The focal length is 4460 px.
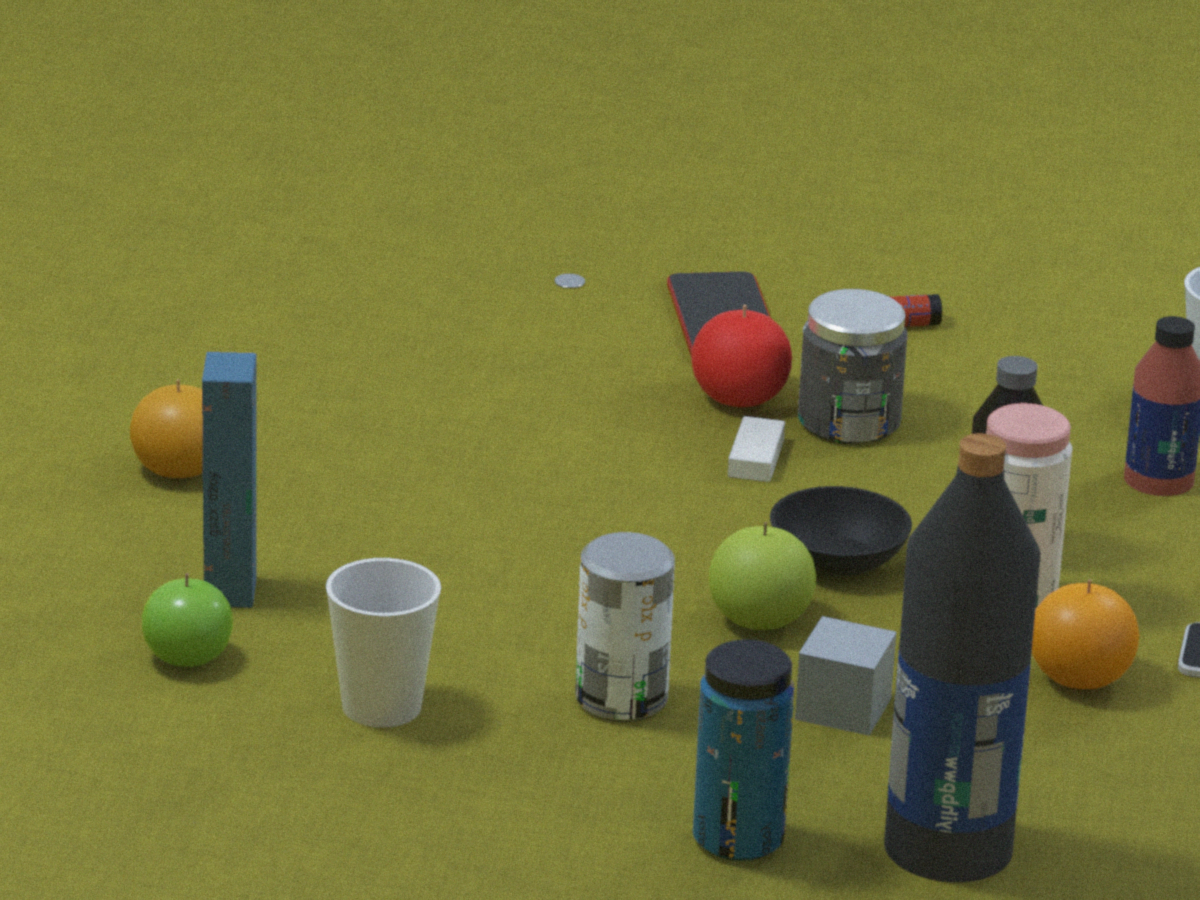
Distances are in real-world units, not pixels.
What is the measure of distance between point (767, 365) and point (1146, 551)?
351 millimetres

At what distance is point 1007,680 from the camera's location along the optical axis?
9.623ft

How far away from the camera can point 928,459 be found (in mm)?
3528

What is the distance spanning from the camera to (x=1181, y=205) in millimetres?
3966

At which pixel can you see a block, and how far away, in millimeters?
(756,449), 3495 millimeters

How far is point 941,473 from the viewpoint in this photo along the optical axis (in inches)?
138.13

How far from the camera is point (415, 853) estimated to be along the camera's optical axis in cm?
300.7

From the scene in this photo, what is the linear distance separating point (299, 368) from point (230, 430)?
416mm

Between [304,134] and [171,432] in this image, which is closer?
[171,432]

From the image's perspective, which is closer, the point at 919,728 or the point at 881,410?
the point at 919,728

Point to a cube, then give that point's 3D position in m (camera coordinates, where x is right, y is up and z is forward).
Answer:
(845, 675), at (0.173, -0.159, 3.145)

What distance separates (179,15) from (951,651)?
1.589 m

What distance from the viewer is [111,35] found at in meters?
4.218

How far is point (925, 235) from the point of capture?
389.3 centimetres

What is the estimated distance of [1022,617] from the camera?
9.572 feet

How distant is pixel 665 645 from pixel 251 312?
704 millimetres

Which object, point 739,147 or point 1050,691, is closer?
point 1050,691

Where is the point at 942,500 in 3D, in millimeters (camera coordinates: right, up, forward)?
(223, -33, 2907)

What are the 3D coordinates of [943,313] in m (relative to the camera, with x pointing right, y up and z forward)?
(0.290, 0.115, 3.759)
